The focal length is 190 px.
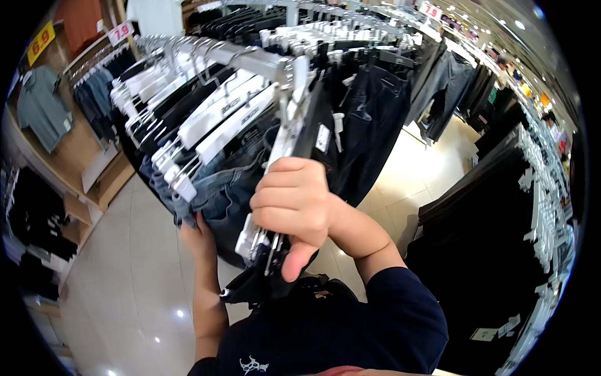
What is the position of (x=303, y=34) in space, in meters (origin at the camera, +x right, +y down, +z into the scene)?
(0.036, -0.419, 0.457)

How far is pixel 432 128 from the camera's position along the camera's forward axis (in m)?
1.497

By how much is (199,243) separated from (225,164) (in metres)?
0.159

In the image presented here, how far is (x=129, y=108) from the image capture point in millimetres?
306

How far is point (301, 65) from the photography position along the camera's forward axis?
15.9 centimetres

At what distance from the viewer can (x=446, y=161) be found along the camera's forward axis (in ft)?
5.593

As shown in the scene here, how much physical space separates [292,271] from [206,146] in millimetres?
184

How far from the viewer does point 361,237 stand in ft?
0.867

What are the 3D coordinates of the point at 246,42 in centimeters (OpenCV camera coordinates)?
(-13.8, -41.7, 48.2)

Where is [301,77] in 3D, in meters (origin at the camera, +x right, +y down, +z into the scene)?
(0.010, -0.093, 0.164)

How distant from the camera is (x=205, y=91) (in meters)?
0.289

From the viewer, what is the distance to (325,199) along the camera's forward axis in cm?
16.2

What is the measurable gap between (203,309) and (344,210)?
337 millimetres

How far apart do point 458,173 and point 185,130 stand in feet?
8.154

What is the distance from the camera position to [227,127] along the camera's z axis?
244 mm

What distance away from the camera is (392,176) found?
5.321ft
